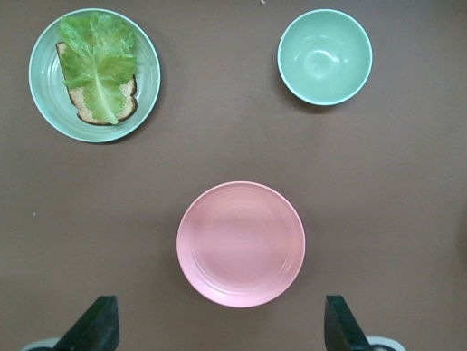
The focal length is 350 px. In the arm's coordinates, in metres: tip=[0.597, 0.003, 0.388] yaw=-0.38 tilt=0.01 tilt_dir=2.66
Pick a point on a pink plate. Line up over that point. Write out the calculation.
Pink plate: at (240, 244)
Going straight down, the gripper lands at: (240, 189)
Offset right in the image ≈ -0.003 m
Offset up in the image ≈ -0.090 m
Image right, in the arm's axes = (cos(yaw), sin(yaw)) = (cos(-0.38), sin(-0.38)) = (0.929, -0.371)
Image up, in the arm's axes = (-sin(yaw), cos(yaw)) = (0.371, 0.929)
Move = offset right × image right + offset up × image up = -0.003 × (0.929, -0.371) + (-0.090) × (0.371, 0.929) = (-0.036, -0.082) m
Target = tip + move = (0.597, 0.003) + (-0.036, -0.082) = (0.561, -0.079) m
Length of the move = √((-0.036)² + (-0.082)²) = 0.090 m
Lined up before the move (within 0.02 m)? 0.090 ≥ 0.02, so no
